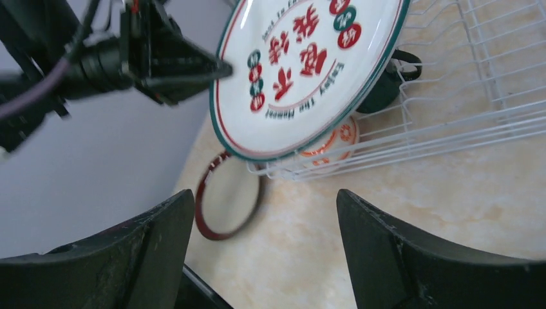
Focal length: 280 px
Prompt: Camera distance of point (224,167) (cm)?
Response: Approximately 64.1 cm

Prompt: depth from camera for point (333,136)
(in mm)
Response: Approximately 407 mm

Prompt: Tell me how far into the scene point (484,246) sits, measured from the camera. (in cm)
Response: Approximately 30.5 cm

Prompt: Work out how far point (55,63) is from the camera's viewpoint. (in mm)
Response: Approximately 292 mm

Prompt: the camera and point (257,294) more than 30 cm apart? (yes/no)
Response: Yes

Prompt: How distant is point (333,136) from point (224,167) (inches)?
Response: Approximately 12.3 in

